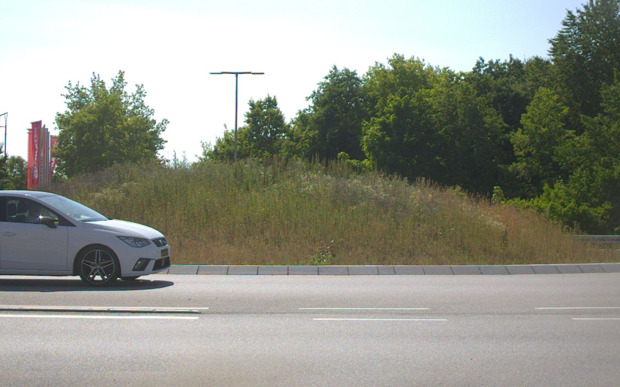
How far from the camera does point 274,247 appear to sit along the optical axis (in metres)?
26.4

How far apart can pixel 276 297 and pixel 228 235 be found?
37.2 ft

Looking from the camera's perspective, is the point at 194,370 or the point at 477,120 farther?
the point at 477,120

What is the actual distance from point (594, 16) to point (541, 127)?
11.5 meters

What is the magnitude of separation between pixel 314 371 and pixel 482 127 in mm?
63761

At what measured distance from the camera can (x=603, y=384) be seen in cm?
938

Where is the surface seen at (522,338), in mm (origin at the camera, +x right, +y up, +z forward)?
(2102, -1422, 12262)

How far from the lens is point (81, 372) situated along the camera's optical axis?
9.58m

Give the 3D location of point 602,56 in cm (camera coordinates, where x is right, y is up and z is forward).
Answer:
(1808, 842, 7646)

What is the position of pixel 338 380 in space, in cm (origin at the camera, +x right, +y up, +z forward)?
(22, -140, 931)

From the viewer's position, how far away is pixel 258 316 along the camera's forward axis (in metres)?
13.9

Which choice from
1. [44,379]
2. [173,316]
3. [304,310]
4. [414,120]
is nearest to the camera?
[44,379]

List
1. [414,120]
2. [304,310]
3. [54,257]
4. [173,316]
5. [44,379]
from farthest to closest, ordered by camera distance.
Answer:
[414,120] > [54,257] > [304,310] > [173,316] > [44,379]

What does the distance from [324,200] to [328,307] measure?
46.3 ft

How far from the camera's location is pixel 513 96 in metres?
76.1

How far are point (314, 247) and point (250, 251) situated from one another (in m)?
1.40

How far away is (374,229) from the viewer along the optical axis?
90.6 ft

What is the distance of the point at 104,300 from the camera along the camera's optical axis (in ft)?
51.7

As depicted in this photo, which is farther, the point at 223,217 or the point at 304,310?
the point at 223,217

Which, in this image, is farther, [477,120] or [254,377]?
[477,120]

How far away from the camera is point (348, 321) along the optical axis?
13523 mm

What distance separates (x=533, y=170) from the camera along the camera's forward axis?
226ft

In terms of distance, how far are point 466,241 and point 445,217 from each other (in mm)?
1289
